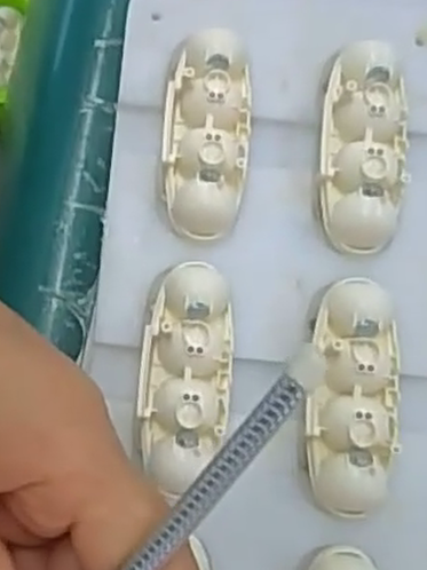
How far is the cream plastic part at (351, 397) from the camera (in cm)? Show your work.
Opposite edges: (352, 277), (351, 518)
Real span ~ 6.6 cm
Apparent span = sqrt((352 - 351)**2 + (518 - 277)**2) = 241 px
Focal length ~ 840 px
Depth = focal length * real span / apparent span = 840 * 6.6 / 241 = 23.0 cm
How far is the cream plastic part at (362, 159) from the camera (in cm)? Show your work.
Opposite edges: (364, 40), (362, 253)
Real span ~ 6.2 cm
Apparent span = sqrt((364 - 362)**2 + (253 - 40)**2) = 213 px
Depth = focal length * real span / apparent span = 840 * 6.2 / 213 = 24.5 cm
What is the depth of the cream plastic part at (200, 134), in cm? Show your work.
Opposite edges: (213, 28), (200, 240)
Real span ~ 6.2 cm
Apparent span = sqrt((213 - 200)**2 + (240 - 28)**2) = 212 px
Depth = focal length * real span / apparent span = 840 * 6.2 / 212 = 24.6 cm
